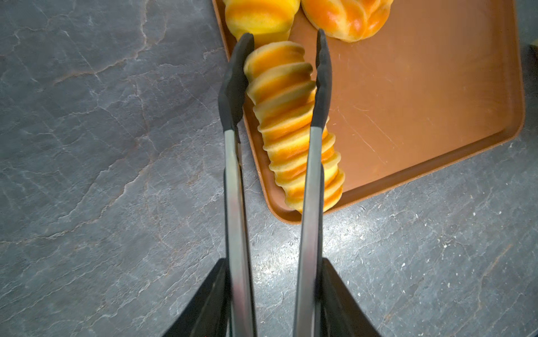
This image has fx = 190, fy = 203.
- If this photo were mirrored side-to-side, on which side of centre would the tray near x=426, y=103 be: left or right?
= left
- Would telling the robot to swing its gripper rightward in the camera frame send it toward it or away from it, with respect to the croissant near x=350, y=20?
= toward it
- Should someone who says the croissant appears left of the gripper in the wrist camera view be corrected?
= yes
